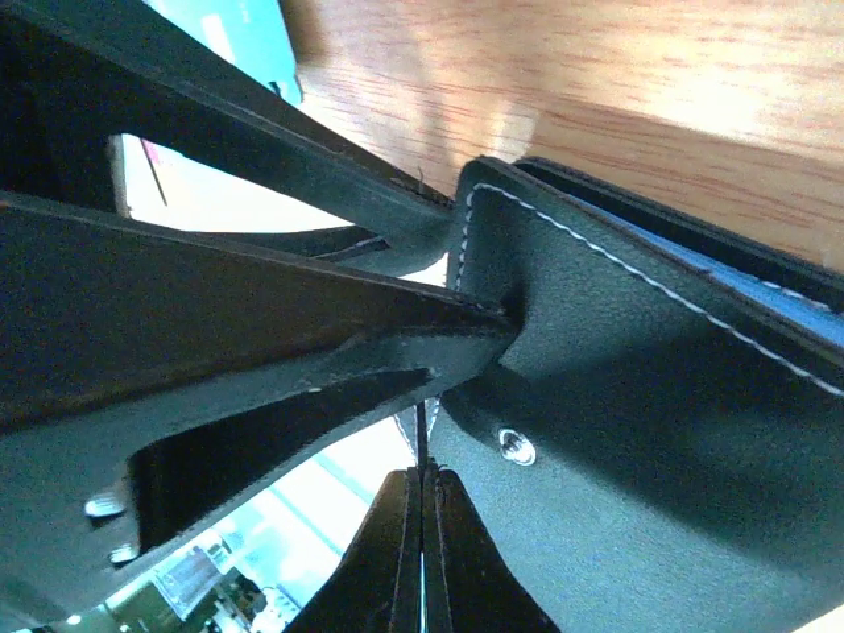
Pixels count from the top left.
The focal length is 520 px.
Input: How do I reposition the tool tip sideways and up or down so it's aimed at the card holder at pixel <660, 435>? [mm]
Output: right by 36 and up by 22
